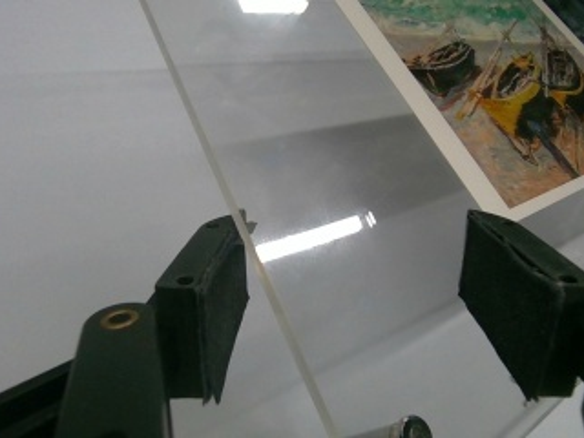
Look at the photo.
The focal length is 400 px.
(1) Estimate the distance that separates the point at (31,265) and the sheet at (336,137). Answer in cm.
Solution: 16.6
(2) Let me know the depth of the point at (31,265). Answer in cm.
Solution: 14.7
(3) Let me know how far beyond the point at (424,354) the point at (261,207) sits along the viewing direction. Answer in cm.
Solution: 2.7
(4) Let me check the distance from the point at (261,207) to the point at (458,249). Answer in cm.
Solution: 10.8
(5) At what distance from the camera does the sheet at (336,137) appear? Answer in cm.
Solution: 23.9
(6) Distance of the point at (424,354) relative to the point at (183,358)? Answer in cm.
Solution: 12.4
